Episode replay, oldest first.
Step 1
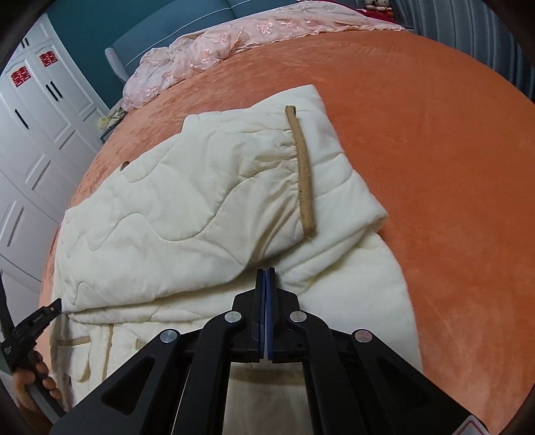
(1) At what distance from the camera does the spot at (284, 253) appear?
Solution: The spot at (284, 253) sits about 11.3 cm away.
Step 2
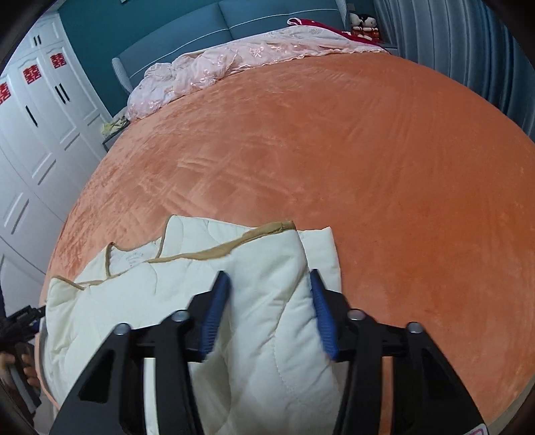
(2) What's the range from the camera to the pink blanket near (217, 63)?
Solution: Roughly 89.5 cm.
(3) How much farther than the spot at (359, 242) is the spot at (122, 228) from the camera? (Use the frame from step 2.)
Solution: It's 15.3 cm farther away.
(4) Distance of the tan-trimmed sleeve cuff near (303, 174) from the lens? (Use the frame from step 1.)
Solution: Looks like 11.1 cm.
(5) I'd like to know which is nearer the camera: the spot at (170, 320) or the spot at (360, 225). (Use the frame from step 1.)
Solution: The spot at (360, 225), it seems.
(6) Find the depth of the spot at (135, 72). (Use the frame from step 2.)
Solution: The spot at (135, 72) sits about 105.8 cm away.
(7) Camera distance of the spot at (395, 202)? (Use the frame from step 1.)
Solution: Around 14.5 cm.
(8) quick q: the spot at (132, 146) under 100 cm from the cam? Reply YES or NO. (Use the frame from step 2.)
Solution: YES
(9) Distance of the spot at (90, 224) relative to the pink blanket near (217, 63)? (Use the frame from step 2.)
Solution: roughly 105.7 cm
